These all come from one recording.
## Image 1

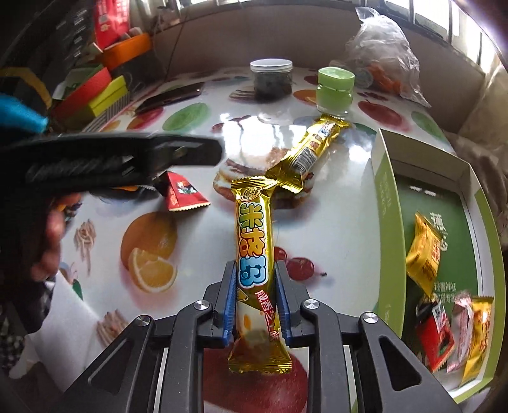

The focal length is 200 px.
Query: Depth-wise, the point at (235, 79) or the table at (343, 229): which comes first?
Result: The table at (343, 229).
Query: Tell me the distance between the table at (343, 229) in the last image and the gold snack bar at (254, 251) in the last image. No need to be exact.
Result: 77 mm.
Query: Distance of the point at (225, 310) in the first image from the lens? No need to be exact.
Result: 76 mm.
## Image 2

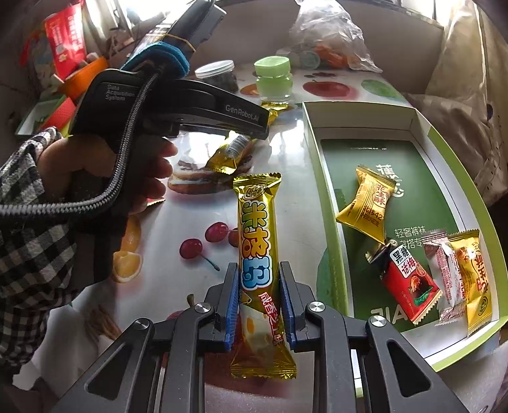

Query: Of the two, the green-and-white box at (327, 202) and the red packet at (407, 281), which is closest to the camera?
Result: The red packet.
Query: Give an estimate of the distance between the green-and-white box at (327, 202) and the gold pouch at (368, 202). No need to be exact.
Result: 29 mm.
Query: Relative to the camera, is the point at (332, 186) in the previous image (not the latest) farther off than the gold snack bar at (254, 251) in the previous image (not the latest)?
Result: Yes.
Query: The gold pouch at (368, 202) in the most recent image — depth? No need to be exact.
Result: 119 mm.
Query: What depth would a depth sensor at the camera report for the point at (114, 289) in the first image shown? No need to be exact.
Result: 134 mm.
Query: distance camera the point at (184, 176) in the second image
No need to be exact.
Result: 209 mm.
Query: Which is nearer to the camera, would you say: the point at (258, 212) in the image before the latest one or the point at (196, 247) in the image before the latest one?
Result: The point at (258, 212) in the image before the latest one.
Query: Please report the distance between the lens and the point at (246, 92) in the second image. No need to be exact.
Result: 320 mm.
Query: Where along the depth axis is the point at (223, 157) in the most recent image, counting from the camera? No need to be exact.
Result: 186 mm.
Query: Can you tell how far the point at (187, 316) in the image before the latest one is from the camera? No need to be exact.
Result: 70 mm.
